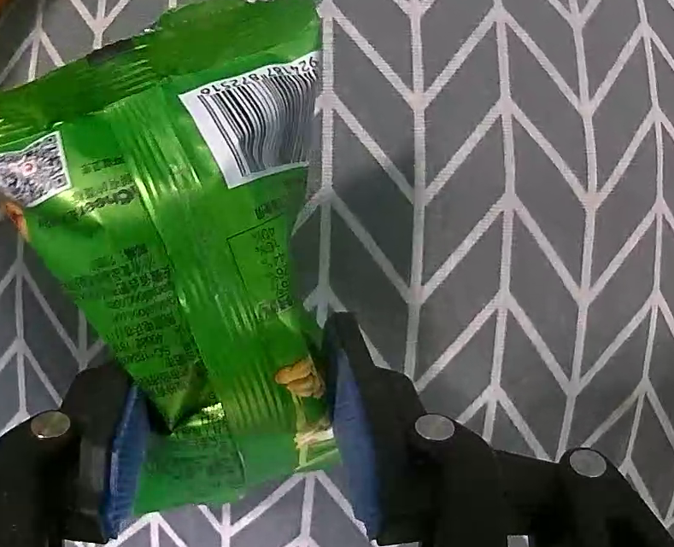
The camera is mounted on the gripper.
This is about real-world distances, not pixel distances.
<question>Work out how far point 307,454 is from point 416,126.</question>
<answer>It's about 103 millimeters.</answer>
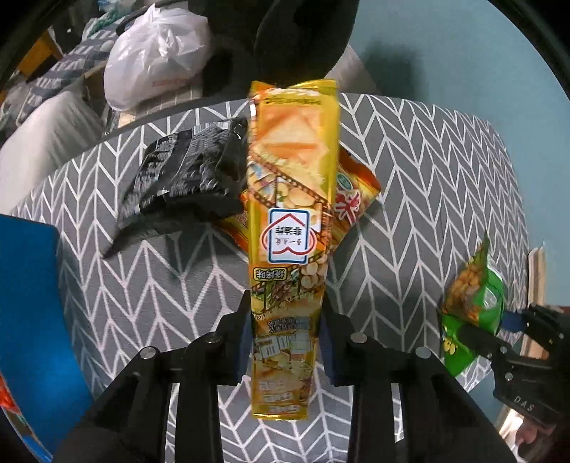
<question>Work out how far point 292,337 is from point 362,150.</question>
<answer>It's about 153 millimeters.</answer>
